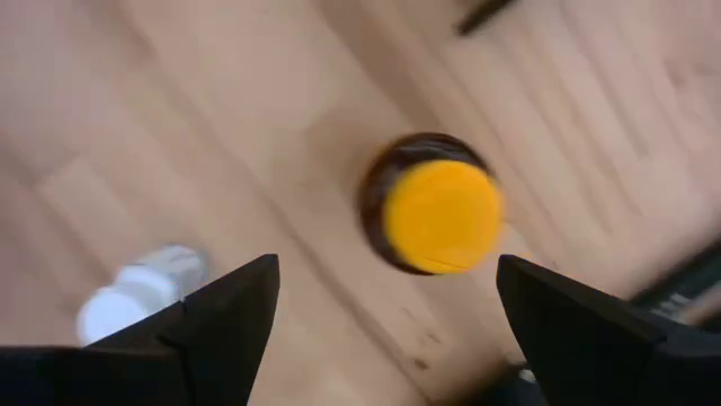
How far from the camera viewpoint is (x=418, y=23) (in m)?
0.27

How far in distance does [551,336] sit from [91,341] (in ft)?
0.76

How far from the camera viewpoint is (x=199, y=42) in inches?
10.24

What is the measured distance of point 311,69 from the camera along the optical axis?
267 millimetres

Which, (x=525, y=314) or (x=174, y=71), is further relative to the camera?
(x=174, y=71)

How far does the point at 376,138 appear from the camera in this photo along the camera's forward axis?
0.28 m

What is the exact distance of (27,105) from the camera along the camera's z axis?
26.0 centimetres

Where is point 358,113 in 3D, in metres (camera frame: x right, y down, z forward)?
(0.001, -0.068, 0.274)

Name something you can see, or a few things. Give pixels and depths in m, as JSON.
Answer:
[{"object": "yellow-capped amber bottle", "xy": [442, 218], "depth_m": 0.143}]

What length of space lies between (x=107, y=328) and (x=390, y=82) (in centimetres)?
23.7

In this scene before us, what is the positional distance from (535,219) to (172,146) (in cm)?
28.6

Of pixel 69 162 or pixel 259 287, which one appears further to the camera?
pixel 69 162

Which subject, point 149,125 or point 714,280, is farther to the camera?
point 714,280

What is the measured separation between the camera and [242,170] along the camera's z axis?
27.5cm

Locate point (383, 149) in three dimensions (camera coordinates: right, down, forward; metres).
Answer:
(0.020, -0.042, 0.278)

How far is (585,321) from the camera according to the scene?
0.236ft

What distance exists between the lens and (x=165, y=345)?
58 millimetres

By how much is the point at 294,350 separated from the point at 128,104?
0.23 metres
